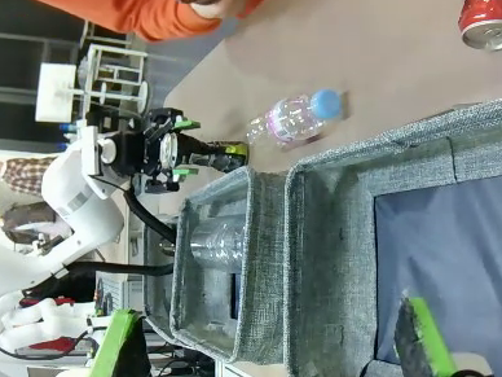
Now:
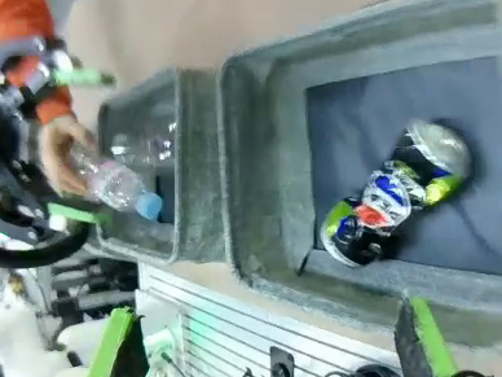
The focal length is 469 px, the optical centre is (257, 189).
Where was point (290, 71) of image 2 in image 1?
[360, 179]
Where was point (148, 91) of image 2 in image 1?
[224, 190]
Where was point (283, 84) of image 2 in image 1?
[353, 192]
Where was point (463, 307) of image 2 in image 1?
out of view
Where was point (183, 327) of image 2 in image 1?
out of view
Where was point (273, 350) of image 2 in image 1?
out of view
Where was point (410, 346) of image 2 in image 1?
on the gripper
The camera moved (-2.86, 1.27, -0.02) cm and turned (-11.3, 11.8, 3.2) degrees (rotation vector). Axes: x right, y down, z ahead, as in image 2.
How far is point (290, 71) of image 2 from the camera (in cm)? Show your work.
Same point in image 1: (360, 179)
Lens distortion: small
Without the rotation = (360, 179) rotated by (11.3, -11.8, -3.2) degrees = (260, 83)
Parallax in x = 260 - 290 = -30 px
Pixels from centre = 260 - 257 = 3 px
Depth = (focal length × move right - pixels from centre × move ahead) / parallax = (469 × (-2.86) - 3 × (-0.02)) / (-30) = (-1341.34 - (-0.06)) / (-30) = -1341.28 / (-30) = 44.7 cm
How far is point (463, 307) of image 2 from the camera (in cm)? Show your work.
Same point in image 1: out of view, so can't triangulate
Estimated depth ≈ 32.6 cm
